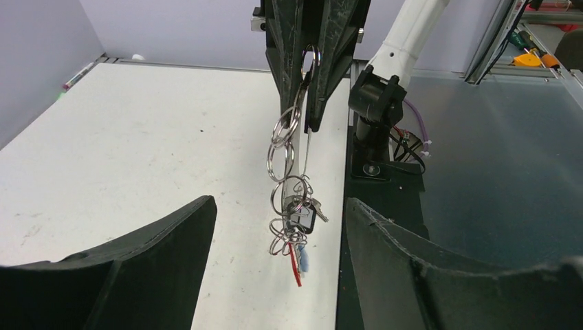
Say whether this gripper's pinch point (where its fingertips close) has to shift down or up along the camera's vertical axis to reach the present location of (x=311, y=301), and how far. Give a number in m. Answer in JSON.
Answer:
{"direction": "down", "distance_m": 0.161}

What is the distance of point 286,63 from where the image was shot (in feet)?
0.529

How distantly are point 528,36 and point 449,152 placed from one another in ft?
2.153

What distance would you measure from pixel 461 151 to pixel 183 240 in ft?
1.979

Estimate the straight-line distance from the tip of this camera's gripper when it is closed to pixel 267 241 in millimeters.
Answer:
325

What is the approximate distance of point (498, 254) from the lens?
1.427 feet

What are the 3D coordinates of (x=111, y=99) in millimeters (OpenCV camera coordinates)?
(-434, -169, 719)

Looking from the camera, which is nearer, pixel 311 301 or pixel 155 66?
pixel 311 301

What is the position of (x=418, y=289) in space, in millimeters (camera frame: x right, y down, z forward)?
(28, 26, 64)

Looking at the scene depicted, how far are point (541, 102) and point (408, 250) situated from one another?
825 millimetres

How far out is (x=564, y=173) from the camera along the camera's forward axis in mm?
535

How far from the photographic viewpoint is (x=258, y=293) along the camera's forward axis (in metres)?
0.406

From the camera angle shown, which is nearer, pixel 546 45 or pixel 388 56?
pixel 388 56

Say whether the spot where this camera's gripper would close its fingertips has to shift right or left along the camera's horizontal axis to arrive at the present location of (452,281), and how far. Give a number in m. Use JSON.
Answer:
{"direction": "right", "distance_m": 0.033}

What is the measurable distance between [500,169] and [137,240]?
0.630 metres

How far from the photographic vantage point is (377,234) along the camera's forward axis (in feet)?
0.313

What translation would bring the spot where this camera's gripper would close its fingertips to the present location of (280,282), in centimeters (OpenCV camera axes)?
(-0.7, 14.2, 26.6)

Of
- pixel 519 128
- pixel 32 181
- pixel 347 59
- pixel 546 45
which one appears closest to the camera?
pixel 347 59

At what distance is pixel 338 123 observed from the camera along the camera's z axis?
638mm

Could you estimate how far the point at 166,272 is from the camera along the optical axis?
0.093 metres

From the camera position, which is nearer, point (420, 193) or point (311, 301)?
point (311, 301)

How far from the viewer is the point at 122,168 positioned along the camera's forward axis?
565mm

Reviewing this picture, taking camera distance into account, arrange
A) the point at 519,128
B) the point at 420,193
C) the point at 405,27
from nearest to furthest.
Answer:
1. the point at 405,27
2. the point at 420,193
3. the point at 519,128

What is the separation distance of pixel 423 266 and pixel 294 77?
0.122 m

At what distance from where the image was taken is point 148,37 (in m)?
0.837

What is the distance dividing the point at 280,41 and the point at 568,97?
2.759ft

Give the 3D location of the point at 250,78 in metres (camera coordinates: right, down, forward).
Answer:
(-0.101, -0.233, 0.763)
